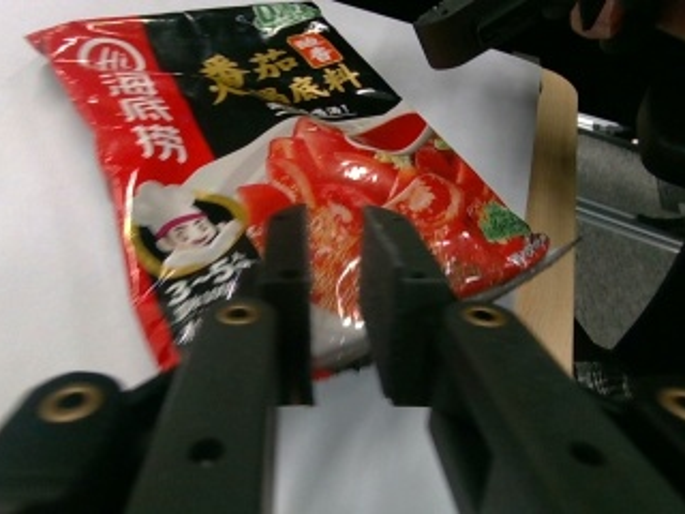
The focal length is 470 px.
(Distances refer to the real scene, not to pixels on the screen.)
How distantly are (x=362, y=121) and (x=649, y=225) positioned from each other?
1.200m

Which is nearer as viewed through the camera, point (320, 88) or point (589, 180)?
point (320, 88)

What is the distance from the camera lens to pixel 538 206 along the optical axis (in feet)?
0.808

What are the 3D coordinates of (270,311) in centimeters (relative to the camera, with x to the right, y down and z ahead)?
(-1.2, 0.9, 7.8)

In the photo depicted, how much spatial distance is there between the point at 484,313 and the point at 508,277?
0.268 feet

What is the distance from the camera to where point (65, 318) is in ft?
0.511

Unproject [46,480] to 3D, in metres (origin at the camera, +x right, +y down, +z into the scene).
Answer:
(-0.032, 0.024, 0.048)

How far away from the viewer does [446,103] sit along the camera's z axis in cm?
27.6

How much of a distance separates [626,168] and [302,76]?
4.400ft

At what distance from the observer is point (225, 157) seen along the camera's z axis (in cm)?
17.0

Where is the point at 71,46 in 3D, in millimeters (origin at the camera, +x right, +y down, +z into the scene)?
(-118, -92, 192)

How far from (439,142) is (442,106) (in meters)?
0.081

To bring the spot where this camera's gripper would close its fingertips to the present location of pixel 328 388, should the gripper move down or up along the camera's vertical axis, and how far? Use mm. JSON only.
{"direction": "down", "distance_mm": 43}

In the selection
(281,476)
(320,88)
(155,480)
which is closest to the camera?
(155,480)

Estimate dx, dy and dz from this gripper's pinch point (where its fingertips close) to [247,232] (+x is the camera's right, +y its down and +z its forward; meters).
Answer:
(-0.031, -0.010, 0.034)

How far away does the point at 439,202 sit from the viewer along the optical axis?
16.7cm

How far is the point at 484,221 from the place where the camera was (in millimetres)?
170

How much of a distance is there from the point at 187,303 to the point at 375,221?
0.058 meters

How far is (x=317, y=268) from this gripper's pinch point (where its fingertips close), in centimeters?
2.9

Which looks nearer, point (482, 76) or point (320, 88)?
point (320, 88)

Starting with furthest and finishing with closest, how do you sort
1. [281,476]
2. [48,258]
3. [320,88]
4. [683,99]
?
[683,99], [320,88], [48,258], [281,476]

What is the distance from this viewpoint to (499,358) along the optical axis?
2.73 inches

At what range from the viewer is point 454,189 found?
17.5 centimetres

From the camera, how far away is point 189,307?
0.411 feet

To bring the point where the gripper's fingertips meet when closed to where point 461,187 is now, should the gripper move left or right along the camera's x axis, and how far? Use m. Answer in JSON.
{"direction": "right", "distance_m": 0.045}

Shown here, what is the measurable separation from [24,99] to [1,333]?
132mm

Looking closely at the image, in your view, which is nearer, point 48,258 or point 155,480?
point 155,480
